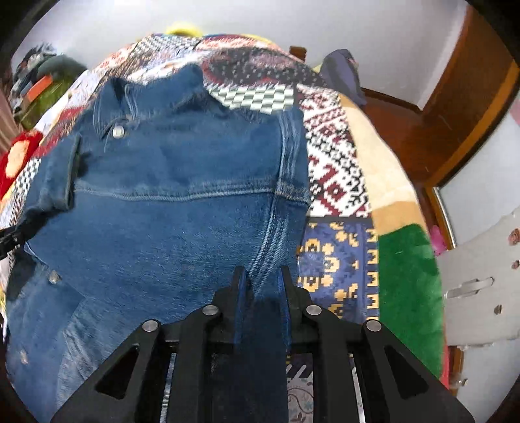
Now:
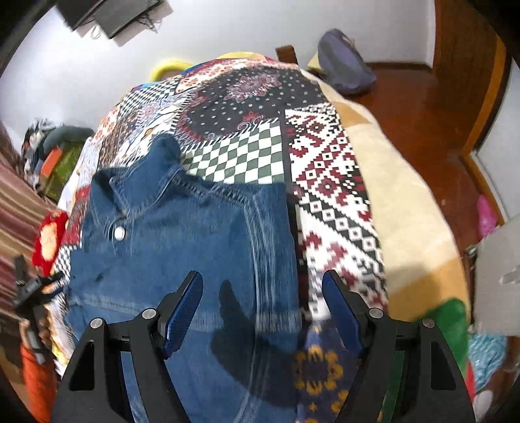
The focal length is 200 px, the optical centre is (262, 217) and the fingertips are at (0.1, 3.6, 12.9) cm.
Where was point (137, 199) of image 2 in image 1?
[149, 106]
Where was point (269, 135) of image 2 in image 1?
[283, 93]
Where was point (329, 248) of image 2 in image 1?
[324, 167]
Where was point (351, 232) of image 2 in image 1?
[342, 161]
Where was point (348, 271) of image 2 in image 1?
[338, 185]
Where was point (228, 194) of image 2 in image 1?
[248, 115]
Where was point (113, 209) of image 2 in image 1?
[119, 111]
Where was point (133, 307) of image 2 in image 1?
[117, 191]
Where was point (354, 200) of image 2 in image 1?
[346, 144]
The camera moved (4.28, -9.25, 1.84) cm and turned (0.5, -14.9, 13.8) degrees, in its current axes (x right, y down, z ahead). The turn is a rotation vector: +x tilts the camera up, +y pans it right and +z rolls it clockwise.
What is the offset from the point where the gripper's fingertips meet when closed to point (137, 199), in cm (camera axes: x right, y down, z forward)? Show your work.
Match in image 1: (149, 106)
Lens distortion: too large to triangulate
Depth by eye ≈ 23.0 cm
Right of the camera ≈ -16.8 cm
Down from the camera ≈ -2.4 cm
Offset = (right, down, depth) − fingertips = (-16.8, -2.4, 23.0) − (0.1, 3.6, 12.9) = (-16.9, -6.0, 10.1) cm
Between the fingers? no
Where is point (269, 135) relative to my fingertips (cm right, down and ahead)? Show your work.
Match in image 1: (283, 93)
Lens distortion: too large to triangulate
Depth by eye ≈ 22.5 cm
Right of the camera ≈ 0.9 cm
Down from the camera ≈ -9.8 cm
Offset = (right, down, depth) − fingertips = (0.9, -9.8, 22.5) − (0.1, 3.6, 12.9) = (0.8, -13.4, 9.6) cm
Between the fingers? no
